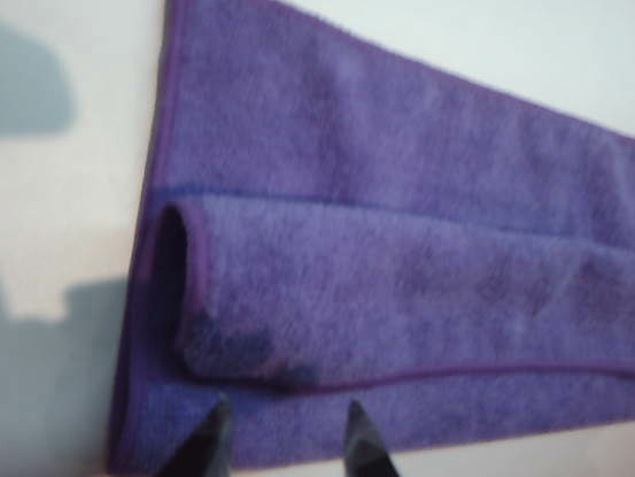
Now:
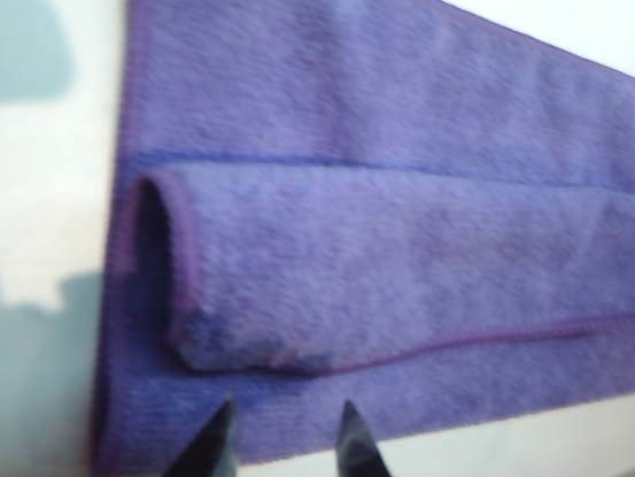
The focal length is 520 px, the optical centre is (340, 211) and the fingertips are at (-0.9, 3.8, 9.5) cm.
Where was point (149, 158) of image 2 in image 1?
[172, 194]
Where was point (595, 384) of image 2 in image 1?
[578, 412]
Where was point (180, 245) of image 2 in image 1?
[193, 255]
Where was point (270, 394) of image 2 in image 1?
[270, 405]
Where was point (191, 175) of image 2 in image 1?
[206, 201]
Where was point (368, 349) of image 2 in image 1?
[352, 369]
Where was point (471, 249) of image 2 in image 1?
[452, 288]
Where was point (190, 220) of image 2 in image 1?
[202, 235]
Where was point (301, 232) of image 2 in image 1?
[298, 256]
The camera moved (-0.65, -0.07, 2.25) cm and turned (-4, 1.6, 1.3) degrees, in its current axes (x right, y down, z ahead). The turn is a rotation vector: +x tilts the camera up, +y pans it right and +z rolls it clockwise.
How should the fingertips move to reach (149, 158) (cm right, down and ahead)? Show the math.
In image 1: (172, 194)
Lens distortion: small
With the camera's turn undone = (172, 194) rotated by (4, -1.6, -1.3) degrees = (154, 161)
Disparity in x = 154 - 149 = 5 px, too small to triangulate
Estimated depth ≈ 13.4 cm
Right of the camera = (x - centre x) * depth / focal length = (149 - 340) * 13.4 / 520 = -4.9 cm
Down from the camera = (y - centre y) * depth / focal length = (158 - 211) * 13.4 / 520 = -1.4 cm
Offset = (right, down, depth) - fingertips = (-4.9, -1.4, 13.4) - (-0.9, 3.8, 9.5) = (-4.0, -5.2, 3.9) cm
Between the fingers? no
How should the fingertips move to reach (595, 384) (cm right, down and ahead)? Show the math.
In image 1: (578, 412)
Lens distortion: small
With the camera's turn undone = (578, 412) rotated by (4, -1.6, -1.3) degrees = (559, 364)
Disparity in x = 559 - 595 = -36 px
Pixels from centre = 559 - 340 = 219 px
Depth = (focal length * move right - pixels from centre * move ahead) / disparity = (520 * (-0.65) - 219 * 2.25) / (-36) = (-338 - 492.75) / (-36) = -830.75 / (-36) = 23.1 cm
Right of the camera ≈ 11.2 cm
Down from the camera ≈ 7.6 cm
Offset = (right, down, depth) - fingertips = (11.2, 7.6, 23.1) - (-0.9, 3.8, 9.5) = (12.1, 3.8, 13.6) cm
Between the fingers? no
